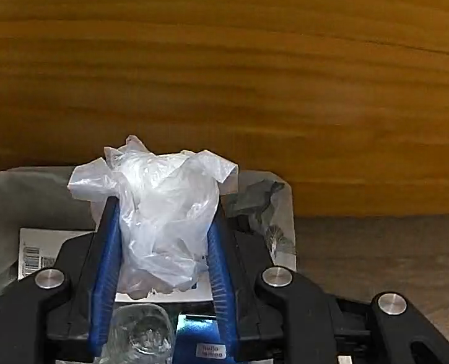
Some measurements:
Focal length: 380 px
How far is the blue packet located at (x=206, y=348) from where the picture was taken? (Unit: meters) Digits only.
0.284
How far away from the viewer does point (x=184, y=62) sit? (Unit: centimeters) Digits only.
17.8
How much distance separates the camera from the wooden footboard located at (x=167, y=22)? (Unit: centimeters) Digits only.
15.4
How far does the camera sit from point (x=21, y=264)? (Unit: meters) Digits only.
0.333
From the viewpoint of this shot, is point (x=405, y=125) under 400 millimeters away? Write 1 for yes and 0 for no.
1
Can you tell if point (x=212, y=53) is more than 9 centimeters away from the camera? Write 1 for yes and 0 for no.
1
